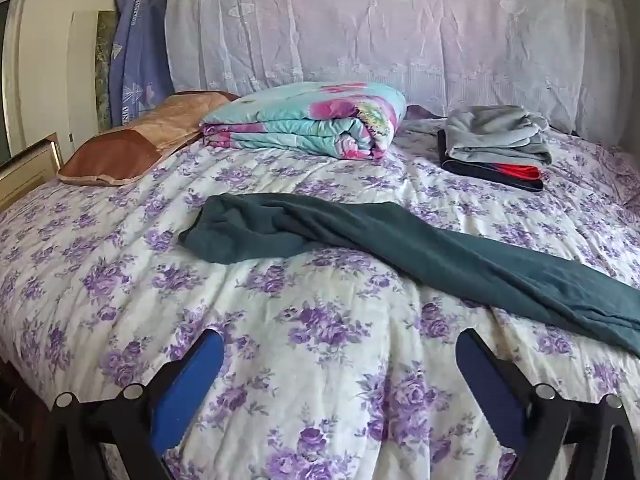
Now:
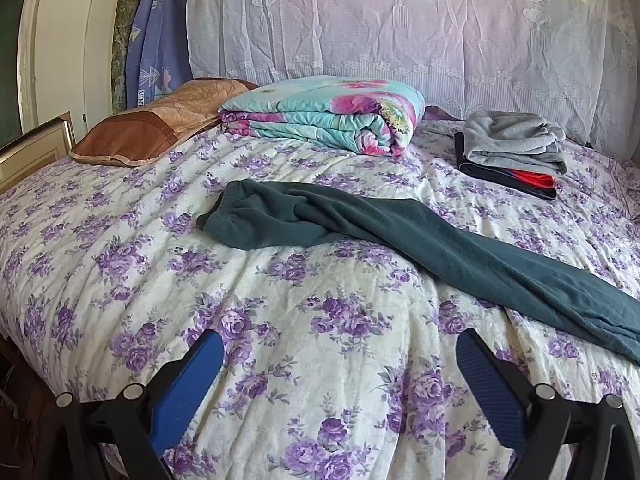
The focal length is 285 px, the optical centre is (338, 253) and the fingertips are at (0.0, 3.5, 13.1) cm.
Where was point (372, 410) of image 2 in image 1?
[351, 418]
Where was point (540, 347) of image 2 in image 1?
[529, 344]
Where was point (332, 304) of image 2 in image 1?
[309, 314]
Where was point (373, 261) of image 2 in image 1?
[351, 268]
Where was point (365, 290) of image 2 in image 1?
[343, 298]
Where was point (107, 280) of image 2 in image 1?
[94, 301]
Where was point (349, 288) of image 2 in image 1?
[326, 296]
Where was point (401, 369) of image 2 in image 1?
[381, 376]
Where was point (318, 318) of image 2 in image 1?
[295, 329]
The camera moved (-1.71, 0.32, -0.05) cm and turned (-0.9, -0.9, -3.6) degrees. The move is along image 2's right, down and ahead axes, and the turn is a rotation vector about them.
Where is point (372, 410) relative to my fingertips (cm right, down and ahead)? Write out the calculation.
Match in image 1: (351, 418)
Lens distortion: too large to triangulate
Estimated depth ≈ 16.2 cm
Right of the camera ≈ 2.2 cm
Down from the camera ≈ 10.0 cm
From the fingertips = (right, down, depth) - fingertips = (2.2, 10.0, 16.2) - (0.0, 3.5, 13.1) = (2.2, 6.5, 3.1) cm
Between the fingers? no
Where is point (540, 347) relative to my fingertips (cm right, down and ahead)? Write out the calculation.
Match in image 1: (529, 344)
Lens distortion: too large to triangulate
Estimated depth ≈ 19.9 cm
Right of the camera ≈ 18.2 cm
Down from the camera ≈ 8.4 cm
From the fingertips = (right, down, depth) - fingertips = (18.2, 8.4, 19.9) - (0.0, 3.5, 13.1) = (18.2, 4.9, 6.8) cm
Between the fingers? no
